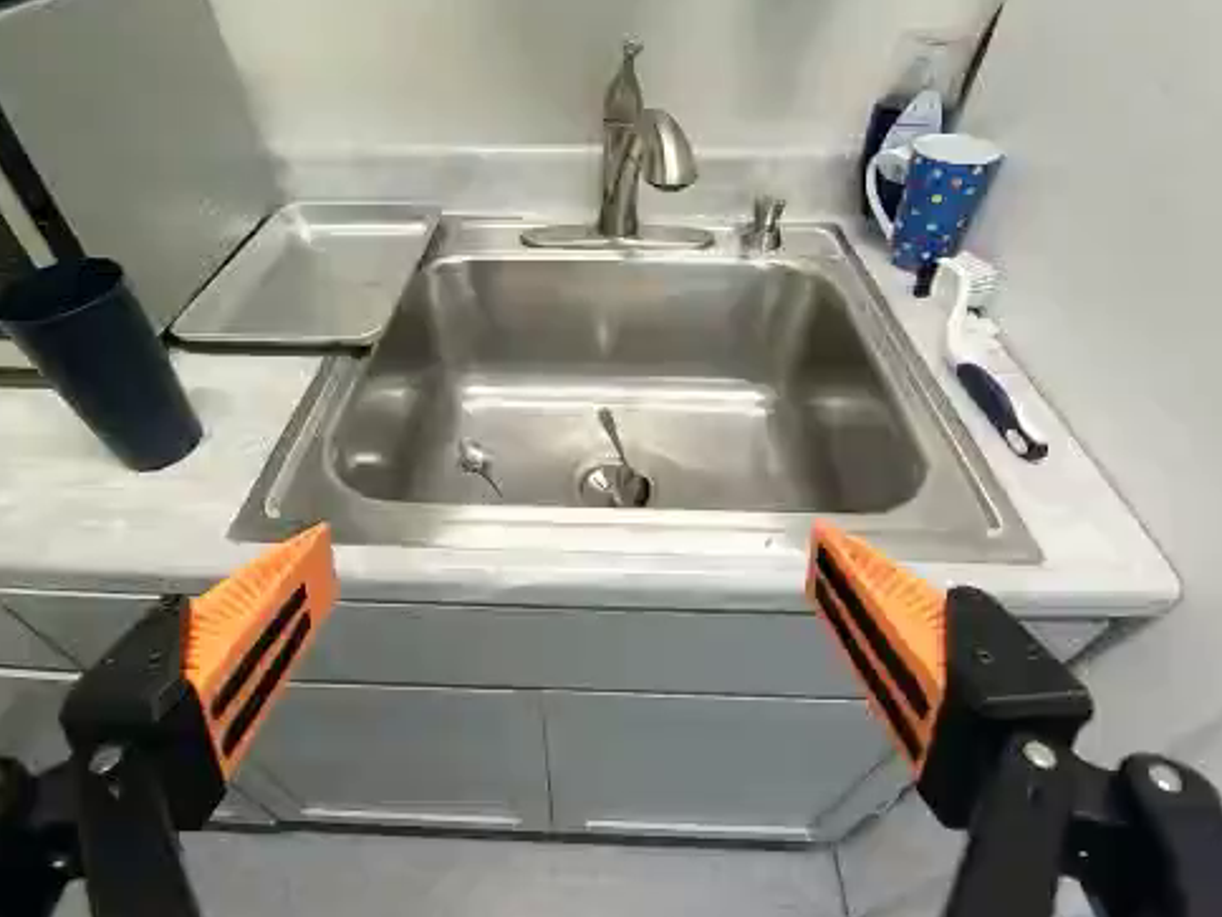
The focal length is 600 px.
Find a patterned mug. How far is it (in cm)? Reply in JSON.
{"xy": [943, 203], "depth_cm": 66.1}
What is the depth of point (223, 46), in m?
0.694
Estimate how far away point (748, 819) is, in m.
0.861
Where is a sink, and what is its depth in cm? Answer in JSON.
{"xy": [948, 529], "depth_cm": 46.1}
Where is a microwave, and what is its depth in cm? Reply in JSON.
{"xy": [127, 97], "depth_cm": 54.6}
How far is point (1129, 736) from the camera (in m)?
0.453
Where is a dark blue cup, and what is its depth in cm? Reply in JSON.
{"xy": [107, 365], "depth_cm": 44.6}
